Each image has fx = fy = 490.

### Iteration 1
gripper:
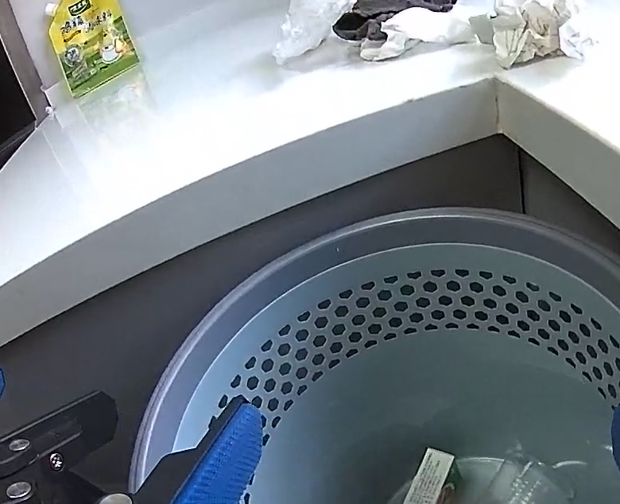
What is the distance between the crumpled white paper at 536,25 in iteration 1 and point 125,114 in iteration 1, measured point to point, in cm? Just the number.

36.9


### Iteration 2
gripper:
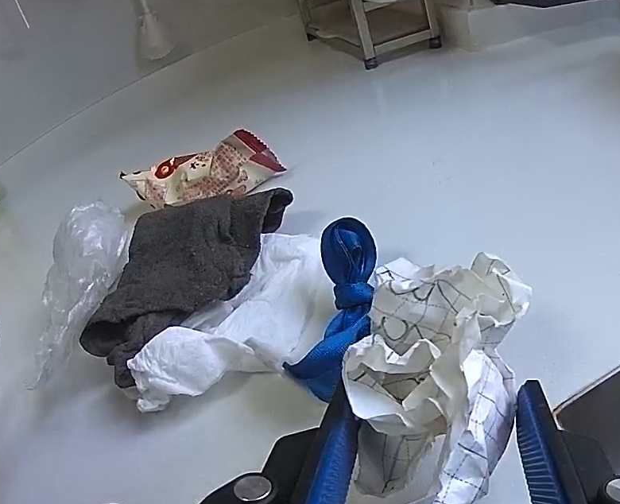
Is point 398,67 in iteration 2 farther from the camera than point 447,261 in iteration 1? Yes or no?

Yes

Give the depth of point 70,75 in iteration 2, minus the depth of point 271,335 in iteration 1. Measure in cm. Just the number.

26.8

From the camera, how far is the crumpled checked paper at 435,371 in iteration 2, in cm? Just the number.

9.9

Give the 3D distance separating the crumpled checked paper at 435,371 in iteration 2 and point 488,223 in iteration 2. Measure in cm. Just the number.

13.6

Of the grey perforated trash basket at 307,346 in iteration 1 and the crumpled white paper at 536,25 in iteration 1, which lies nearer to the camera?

crumpled white paper

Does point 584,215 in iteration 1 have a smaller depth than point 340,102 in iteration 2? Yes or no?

Yes

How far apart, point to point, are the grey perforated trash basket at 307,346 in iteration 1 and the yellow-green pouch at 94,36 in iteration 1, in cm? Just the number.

65.4

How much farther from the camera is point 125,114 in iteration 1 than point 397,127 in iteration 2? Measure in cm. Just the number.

11.7

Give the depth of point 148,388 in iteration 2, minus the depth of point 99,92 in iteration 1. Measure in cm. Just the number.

-46.9

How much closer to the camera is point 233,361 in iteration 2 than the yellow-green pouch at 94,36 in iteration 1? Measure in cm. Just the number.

49.4

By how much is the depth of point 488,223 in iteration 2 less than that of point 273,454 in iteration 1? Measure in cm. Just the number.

8.8

